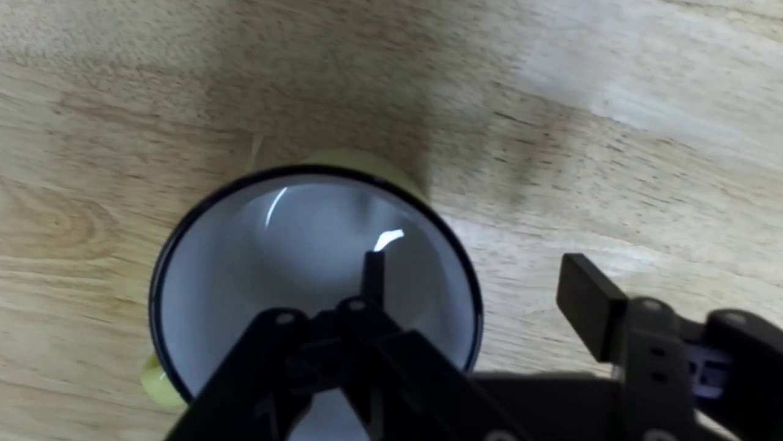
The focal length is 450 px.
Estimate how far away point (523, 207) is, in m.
0.212
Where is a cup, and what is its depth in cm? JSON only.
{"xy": [267, 245], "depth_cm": 20.1}
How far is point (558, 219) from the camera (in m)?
0.214
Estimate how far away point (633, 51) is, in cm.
19.3
